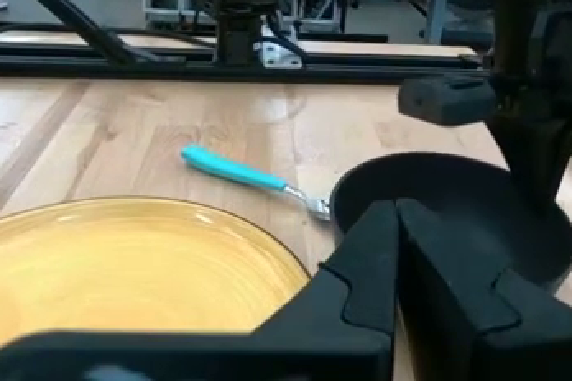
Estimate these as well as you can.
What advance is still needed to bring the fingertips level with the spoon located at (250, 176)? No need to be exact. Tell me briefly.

To be level with the spoon located at (250, 176), the gripper must still advance 32 cm.

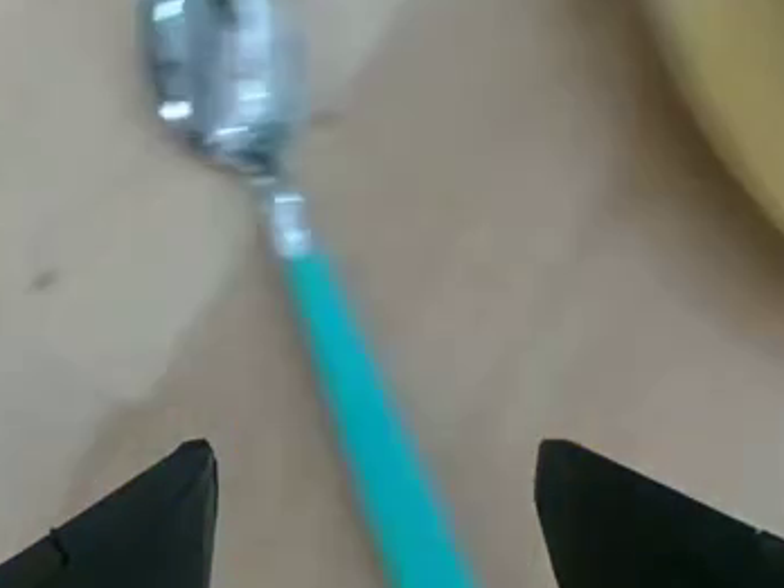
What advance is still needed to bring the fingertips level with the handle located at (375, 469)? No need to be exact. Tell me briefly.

To be level with the handle located at (375, 469), the gripper must still advance 8 cm.

